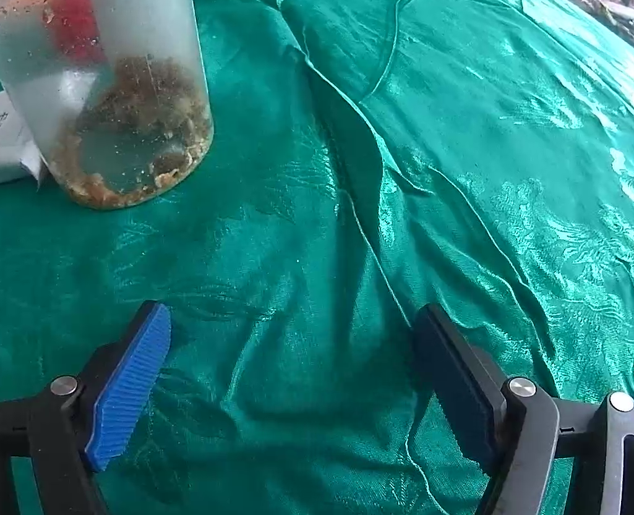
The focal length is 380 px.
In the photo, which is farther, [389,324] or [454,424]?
[389,324]

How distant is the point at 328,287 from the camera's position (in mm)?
124

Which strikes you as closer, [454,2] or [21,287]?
[21,287]

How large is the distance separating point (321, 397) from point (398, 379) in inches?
0.91

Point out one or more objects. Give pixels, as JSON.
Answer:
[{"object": "clear jar", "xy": [102, 70]}]

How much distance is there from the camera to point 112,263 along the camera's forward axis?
4.87 inches

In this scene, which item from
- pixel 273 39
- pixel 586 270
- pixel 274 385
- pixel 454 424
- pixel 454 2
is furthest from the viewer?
pixel 454 2

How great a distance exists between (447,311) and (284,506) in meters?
0.08

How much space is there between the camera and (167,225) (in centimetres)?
13.3

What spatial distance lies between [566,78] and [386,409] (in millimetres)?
262

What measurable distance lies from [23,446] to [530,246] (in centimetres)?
17.3

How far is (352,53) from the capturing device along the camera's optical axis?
0.659 ft

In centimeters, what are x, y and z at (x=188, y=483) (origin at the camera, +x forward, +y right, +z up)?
(9.0, -3.4, -6.5)

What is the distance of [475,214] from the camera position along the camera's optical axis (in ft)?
0.47

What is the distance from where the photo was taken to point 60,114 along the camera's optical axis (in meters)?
0.10

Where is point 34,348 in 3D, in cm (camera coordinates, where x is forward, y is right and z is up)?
(10.4, -9.7, -3.6)

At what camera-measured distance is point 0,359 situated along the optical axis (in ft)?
0.33

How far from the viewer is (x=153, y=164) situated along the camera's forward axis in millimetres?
130
